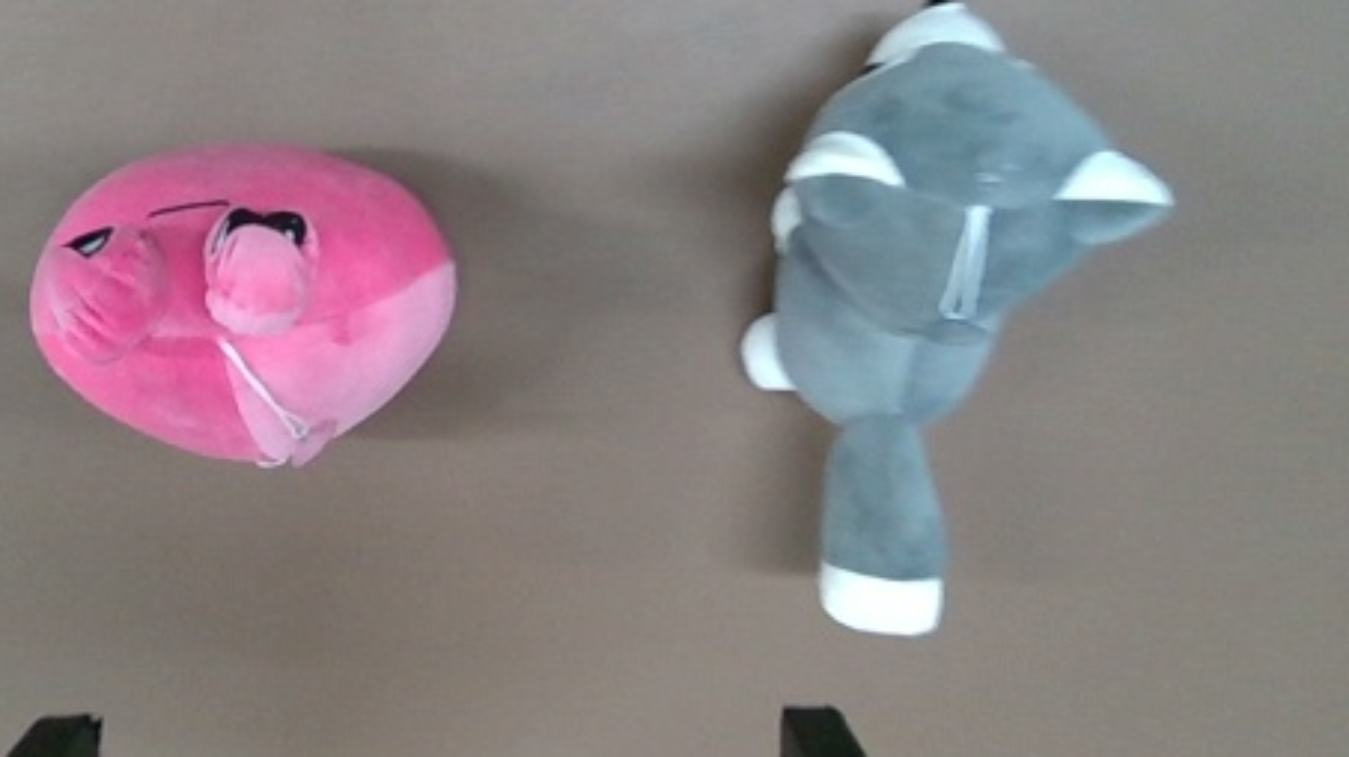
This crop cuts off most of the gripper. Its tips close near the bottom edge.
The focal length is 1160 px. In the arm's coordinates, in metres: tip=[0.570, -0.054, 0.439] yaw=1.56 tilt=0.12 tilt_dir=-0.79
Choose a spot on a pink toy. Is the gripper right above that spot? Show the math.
Pink toy: at (236, 299)
Spot straight below the gripper: (562, 255)
Offset right in the picture: about -0.109 m
Offset up in the picture: about 0.015 m (measured in the arm's xy plane; from this camera angle, the point appears below the landing spot)
Picture right, in the arm's axes = (cos(yaw), sin(yaw)) = (cos(1.56), sin(1.56)) = (0.011, 1.000)
Picture up, in the arm's axes = (-sin(yaw), cos(yaw)) = (-1.000, 0.011)
Move = offset right * picture right + offset up * picture up = -0.109 * (0.011, 1.000) + 0.015 * (-1.000, 0.011) = (-0.016, -0.109) m
New position = tip + move = (0.570, -0.054) + (-0.016, -0.109) = (0.554, -0.163) m
Distance to move = sqrt((-0.016)^2 + (-0.109)^2) = 0.110 m
Lined up (within 0.02 m)? 0.110 >= 0.02, so no
